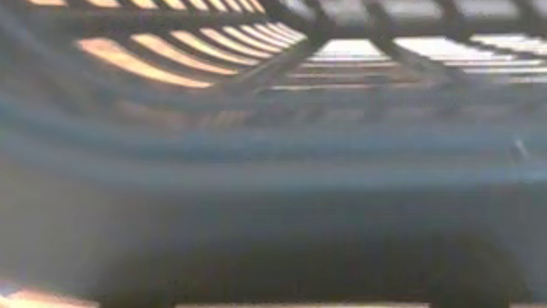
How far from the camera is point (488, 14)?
0.29 m

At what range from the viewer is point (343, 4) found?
299 millimetres

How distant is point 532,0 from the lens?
0.945ft

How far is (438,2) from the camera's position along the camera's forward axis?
0.29 m

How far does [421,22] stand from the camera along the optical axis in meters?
0.30

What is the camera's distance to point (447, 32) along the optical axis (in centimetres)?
29.5

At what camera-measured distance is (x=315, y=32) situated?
30.2 cm
